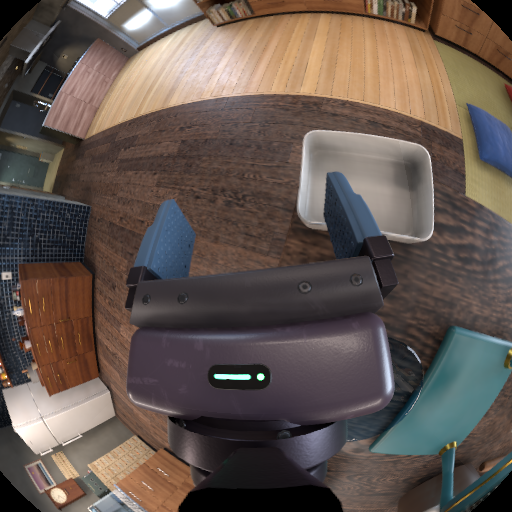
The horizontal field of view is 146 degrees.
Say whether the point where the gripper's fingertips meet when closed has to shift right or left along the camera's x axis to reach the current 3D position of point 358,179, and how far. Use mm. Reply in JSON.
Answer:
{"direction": "right", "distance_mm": 99}

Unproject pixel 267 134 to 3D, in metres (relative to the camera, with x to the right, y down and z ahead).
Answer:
(0.063, -0.667, 0.967)

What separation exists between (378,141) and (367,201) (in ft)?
0.188

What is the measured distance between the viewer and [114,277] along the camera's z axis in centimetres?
145.9

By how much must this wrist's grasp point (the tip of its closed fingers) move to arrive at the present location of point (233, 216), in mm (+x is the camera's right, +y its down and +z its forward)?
(-115, -174, 909)

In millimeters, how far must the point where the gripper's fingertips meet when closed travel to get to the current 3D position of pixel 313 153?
104

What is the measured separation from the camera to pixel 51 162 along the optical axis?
321.9 cm

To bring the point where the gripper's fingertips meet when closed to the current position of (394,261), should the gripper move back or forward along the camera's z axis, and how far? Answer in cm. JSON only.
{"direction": "forward", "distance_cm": 2.8}

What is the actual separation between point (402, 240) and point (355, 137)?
3.79 inches

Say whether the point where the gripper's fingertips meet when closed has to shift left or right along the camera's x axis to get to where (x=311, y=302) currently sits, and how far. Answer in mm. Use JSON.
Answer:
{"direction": "right", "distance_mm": 20}

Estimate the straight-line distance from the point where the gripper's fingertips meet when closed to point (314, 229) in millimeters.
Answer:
80

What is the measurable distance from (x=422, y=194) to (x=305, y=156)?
0.113m

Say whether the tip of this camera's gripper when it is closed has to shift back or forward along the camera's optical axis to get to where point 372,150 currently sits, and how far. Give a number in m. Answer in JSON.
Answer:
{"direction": "forward", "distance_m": 0.022}

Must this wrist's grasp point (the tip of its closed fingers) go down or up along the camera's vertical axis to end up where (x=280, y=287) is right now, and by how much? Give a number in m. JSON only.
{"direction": "down", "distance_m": 0.043}

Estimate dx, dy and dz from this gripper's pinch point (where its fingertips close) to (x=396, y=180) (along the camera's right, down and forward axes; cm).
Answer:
(13.7, -3.9, 2.3)

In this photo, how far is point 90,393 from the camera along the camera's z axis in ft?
4.705

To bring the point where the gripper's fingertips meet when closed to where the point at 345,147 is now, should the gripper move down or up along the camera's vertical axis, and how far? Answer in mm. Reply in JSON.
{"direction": "up", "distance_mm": 70}

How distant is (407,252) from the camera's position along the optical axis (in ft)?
0.493

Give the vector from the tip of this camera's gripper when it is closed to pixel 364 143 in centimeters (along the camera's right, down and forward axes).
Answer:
(9.9, -6.8, 1.5)

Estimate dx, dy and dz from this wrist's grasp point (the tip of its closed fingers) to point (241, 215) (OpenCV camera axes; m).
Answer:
(-0.072, -0.176, 0.893)
